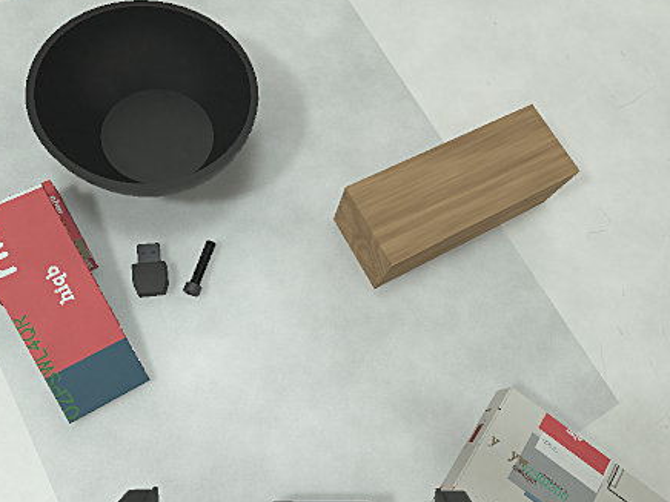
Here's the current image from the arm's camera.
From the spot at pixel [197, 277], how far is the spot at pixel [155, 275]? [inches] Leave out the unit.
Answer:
0.9
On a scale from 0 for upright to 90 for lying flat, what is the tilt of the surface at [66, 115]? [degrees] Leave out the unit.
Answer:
30
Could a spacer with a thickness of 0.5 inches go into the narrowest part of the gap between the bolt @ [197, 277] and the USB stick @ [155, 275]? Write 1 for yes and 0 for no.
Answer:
0
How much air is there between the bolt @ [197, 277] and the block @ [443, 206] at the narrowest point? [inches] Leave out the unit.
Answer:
2.8
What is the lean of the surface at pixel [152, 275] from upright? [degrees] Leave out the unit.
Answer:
89
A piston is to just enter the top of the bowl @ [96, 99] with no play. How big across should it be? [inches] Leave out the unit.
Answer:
4.3
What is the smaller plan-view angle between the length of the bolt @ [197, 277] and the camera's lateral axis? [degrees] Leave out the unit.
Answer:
74
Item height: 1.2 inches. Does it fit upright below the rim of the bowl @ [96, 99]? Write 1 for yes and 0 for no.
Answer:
1
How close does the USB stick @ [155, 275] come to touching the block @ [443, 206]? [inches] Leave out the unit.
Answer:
4.0
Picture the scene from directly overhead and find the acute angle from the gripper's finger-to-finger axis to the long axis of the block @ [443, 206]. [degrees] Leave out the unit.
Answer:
29
